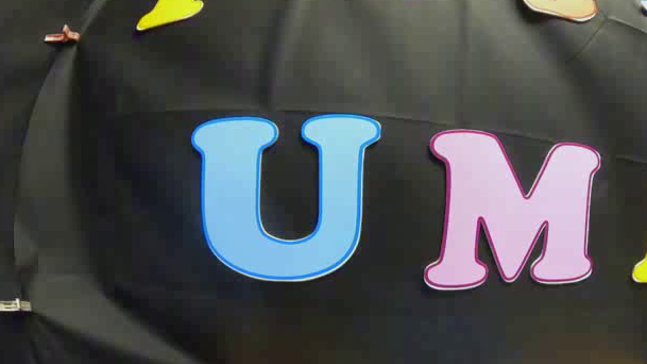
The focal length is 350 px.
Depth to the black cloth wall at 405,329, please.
Close to 531 millimetres.
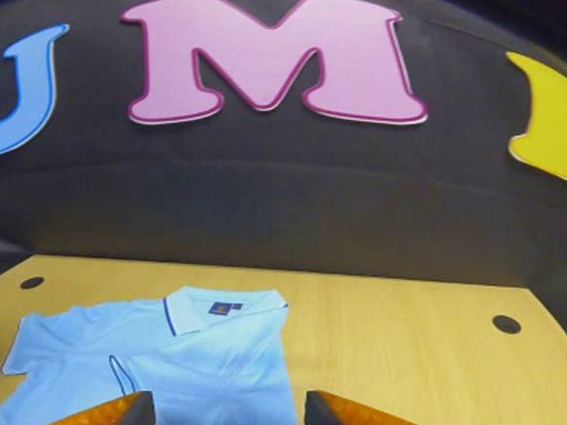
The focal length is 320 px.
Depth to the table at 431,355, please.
Close to 363 millimetres.
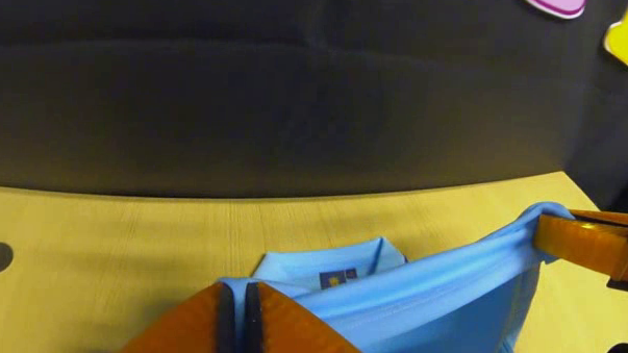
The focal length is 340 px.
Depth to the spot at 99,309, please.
Close to 233 millimetres.
